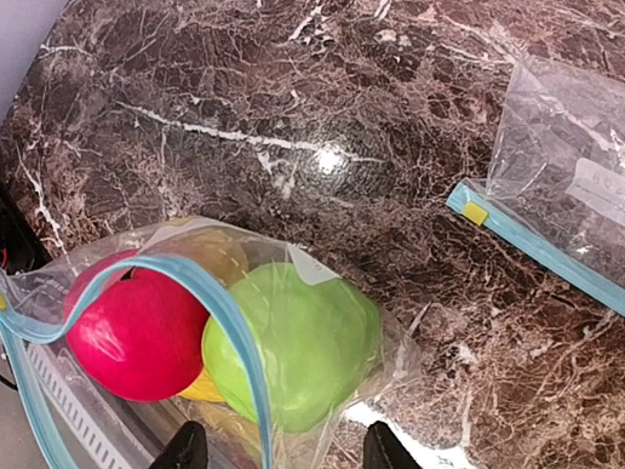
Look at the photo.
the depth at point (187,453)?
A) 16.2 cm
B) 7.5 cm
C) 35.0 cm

B) 7.5 cm

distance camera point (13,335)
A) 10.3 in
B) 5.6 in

B) 5.6 in

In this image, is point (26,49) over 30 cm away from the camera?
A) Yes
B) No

A) Yes

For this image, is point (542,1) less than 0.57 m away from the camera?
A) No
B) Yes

B) Yes

